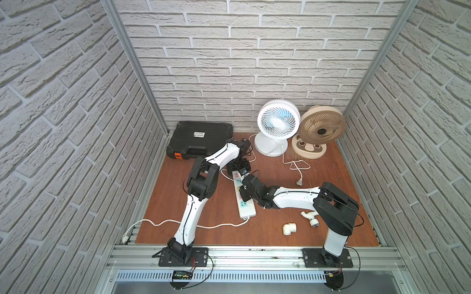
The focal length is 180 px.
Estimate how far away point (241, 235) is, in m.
0.815
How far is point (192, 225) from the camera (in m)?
0.643
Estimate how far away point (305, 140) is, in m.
1.027
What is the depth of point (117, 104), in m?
0.773
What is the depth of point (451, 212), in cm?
57.0
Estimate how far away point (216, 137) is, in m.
1.090
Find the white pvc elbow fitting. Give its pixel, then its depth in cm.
(288, 228), 80.9 cm
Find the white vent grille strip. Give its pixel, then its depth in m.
(199, 276), 0.718 m
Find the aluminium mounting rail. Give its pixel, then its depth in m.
(224, 258), 0.772 m
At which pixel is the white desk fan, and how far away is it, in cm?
(279, 119), 90.4 cm
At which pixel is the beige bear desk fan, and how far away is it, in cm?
(320, 126), 91.8 cm
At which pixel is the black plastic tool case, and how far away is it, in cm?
(189, 140), 109.9 cm
